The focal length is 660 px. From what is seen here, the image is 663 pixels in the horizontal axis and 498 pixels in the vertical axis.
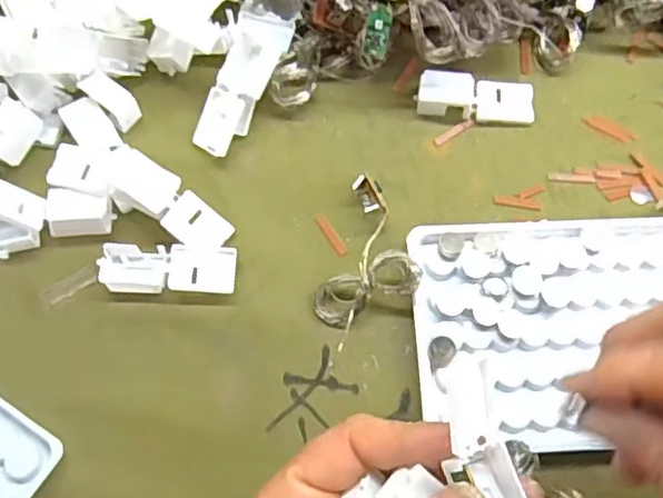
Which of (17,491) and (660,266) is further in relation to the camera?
(660,266)

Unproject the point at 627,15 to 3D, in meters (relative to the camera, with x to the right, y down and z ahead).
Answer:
(0.149, -0.118, 0.333)

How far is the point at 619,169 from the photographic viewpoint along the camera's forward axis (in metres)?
0.305

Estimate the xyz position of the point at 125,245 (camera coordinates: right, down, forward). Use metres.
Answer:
(-0.088, -0.002, 0.282)

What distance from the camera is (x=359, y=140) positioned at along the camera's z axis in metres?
0.308

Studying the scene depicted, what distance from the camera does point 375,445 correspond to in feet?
0.700

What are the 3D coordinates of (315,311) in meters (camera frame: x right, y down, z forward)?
(-0.007, 0.027, 0.281)

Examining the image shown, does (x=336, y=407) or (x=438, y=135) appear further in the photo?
(x=438, y=135)

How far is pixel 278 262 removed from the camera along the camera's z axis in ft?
0.942

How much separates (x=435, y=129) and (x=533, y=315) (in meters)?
0.097

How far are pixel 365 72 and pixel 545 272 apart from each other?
0.128 m

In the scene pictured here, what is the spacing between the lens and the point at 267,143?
304mm

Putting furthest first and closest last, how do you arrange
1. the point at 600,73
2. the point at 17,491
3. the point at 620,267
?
the point at 600,73 > the point at 620,267 > the point at 17,491

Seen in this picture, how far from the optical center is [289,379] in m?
0.273

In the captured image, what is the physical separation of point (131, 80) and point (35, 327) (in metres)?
0.120

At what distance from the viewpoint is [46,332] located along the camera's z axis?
0.898 ft

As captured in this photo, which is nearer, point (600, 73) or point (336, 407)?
point (336, 407)

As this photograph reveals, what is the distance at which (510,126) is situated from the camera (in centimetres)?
31.1

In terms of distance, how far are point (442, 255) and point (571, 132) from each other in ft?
0.303

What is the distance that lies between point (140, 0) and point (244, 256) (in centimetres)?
12.1

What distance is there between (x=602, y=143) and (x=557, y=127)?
0.071 ft

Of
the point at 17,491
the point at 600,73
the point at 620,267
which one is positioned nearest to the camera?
the point at 17,491

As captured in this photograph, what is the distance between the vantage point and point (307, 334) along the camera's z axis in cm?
27.9
